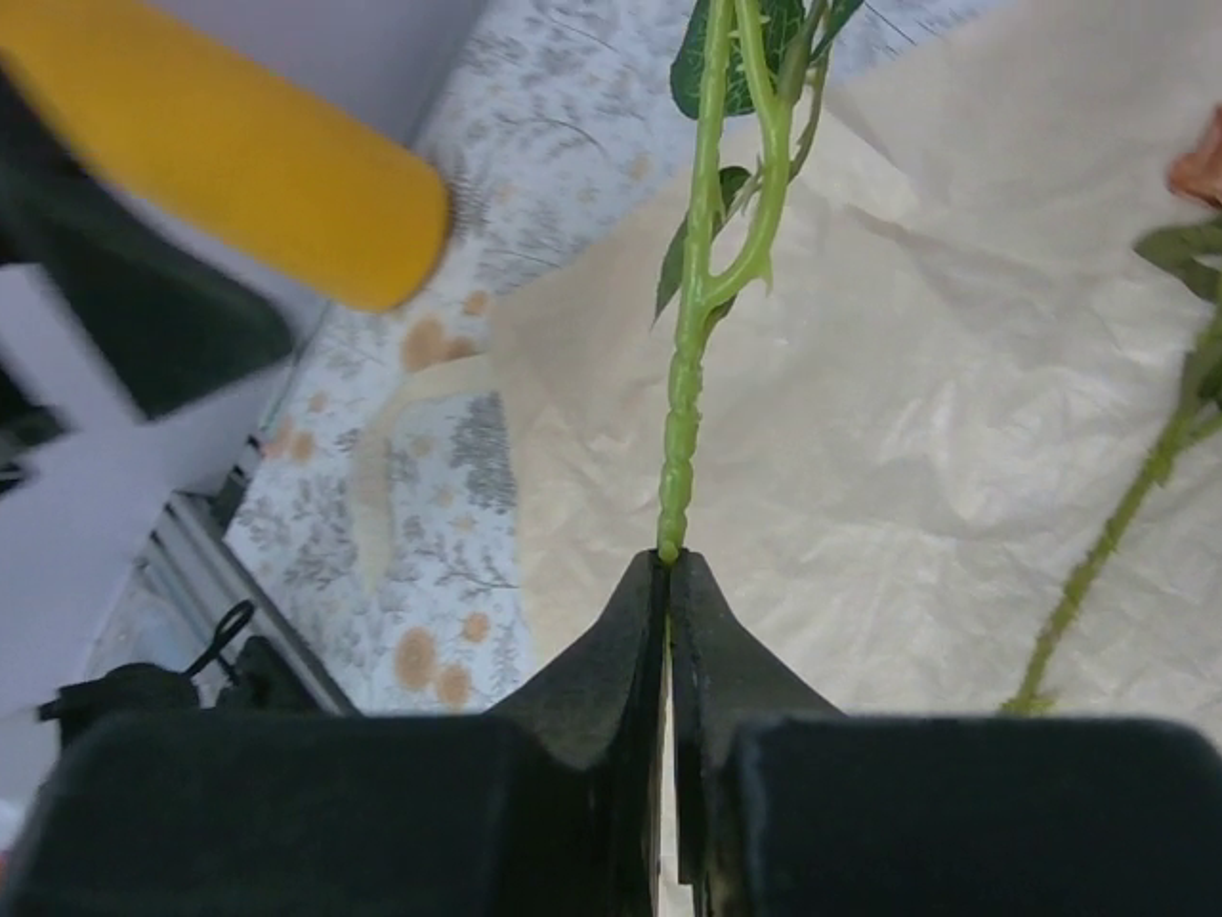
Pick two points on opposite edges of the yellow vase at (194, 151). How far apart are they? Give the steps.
True span ~ 10.2 cm
Edges: (163, 208), (246, 57)
Apparent span = sqrt((246 - 163)**2 + (208 - 57)**2) = 172 px
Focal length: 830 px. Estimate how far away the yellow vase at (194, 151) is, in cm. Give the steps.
Distance = focal length * true span / apparent span = 830 * 10.2 / 172 = 49.2 cm
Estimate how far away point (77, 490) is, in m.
0.686
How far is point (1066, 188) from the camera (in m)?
0.366
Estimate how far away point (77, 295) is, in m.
0.199
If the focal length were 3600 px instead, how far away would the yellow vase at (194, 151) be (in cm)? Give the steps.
Distance = focal length * true span / apparent span = 3600 * 10.2 / 172 = 213.5 cm
